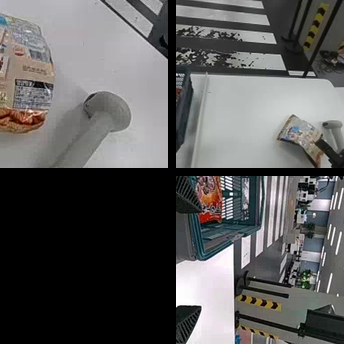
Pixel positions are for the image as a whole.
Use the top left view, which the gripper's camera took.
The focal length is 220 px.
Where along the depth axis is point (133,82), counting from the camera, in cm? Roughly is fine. Around 50 cm.
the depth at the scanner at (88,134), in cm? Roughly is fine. Around 28 cm.
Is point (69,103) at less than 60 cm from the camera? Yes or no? Yes.
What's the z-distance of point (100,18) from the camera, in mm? Around 566 mm.
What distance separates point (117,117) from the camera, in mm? Around 305 mm.
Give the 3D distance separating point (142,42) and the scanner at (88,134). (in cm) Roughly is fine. Around 41 cm.
